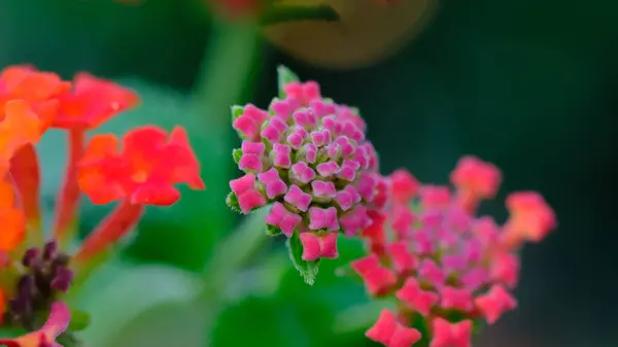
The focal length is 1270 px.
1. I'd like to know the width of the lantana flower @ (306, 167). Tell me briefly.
Roughly 1.6 centimetres.
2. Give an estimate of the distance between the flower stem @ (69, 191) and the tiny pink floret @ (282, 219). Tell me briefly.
roughly 2.4 centimetres
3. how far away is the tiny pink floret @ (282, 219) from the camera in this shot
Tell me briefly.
Roughly 10.3 centimetres from the viewpoint.
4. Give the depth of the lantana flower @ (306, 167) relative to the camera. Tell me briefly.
About 10.3 centimetres from the camera.
